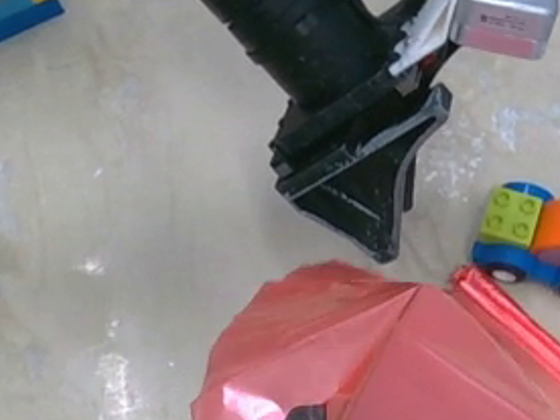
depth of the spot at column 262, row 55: 39 cm
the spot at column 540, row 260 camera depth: 49 cm
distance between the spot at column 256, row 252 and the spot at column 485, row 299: 15 cm
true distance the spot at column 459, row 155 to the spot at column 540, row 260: 10 cm
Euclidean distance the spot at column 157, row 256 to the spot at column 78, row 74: 15 cm
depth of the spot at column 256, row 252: 53 cm
